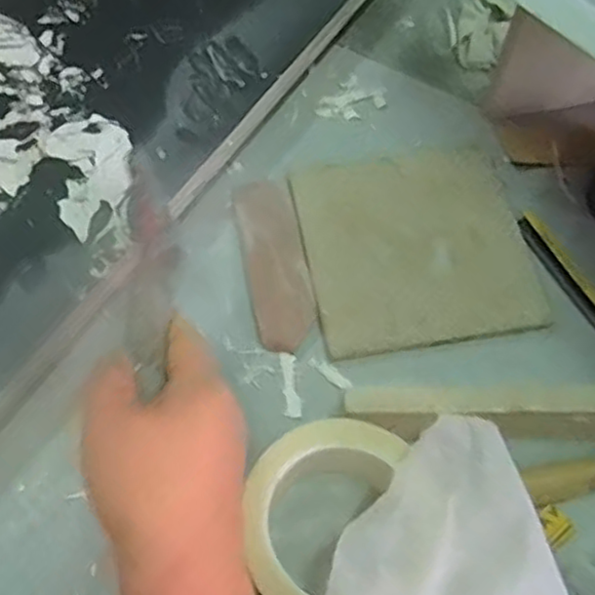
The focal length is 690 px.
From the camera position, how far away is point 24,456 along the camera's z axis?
1.342 ft

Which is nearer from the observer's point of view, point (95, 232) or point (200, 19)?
point (95, 232)

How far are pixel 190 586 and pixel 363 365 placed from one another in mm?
200

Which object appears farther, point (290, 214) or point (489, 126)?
point (489, 126)

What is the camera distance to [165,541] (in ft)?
0.880

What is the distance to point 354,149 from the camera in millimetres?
513

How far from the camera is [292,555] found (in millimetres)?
390

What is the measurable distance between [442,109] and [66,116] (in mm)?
282

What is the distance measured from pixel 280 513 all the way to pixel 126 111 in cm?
29.4

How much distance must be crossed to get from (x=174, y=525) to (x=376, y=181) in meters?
0.301

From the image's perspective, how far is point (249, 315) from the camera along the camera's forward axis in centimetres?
44.9

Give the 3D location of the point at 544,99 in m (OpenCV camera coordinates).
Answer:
(0.187, -0.150, 0.520)

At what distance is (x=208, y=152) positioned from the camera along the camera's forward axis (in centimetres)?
46.9

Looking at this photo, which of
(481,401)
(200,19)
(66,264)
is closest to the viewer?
(481,401)

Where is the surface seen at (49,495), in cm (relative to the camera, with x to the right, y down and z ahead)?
(-14.5, 11.6, 40.2)

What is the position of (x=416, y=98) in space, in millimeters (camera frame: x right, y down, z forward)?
(94, -158, 542)

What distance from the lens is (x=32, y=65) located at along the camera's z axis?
50.6 centimetres

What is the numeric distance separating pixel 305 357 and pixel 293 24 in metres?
0.264

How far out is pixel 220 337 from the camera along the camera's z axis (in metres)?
0.442

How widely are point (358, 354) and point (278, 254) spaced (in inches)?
3.45

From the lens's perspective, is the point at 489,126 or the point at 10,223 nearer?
the point at 10,223

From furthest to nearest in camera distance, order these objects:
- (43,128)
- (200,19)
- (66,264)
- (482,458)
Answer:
(200,19) → (43,128) → (66,264) → (482,458)

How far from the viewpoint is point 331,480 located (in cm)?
39.7
